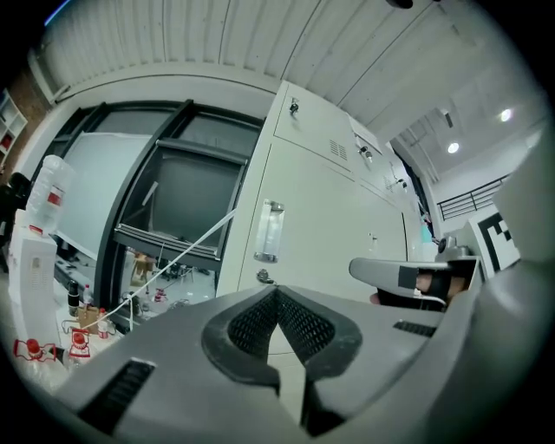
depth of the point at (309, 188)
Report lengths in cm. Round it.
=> Roughly 27 cm.
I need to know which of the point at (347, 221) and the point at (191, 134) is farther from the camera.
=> The point at (191, 134) is farther.
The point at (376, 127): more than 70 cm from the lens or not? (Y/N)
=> Y
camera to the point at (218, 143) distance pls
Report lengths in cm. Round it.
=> That's 119 cm.
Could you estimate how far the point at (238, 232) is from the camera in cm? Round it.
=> Roughly 20 cm from the viewpoint.
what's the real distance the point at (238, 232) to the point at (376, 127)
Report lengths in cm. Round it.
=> Somewhere around 205 cm.
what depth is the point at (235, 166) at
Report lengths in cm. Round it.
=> Looks like 107 cm.
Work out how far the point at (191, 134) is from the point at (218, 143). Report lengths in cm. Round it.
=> ~35 cm
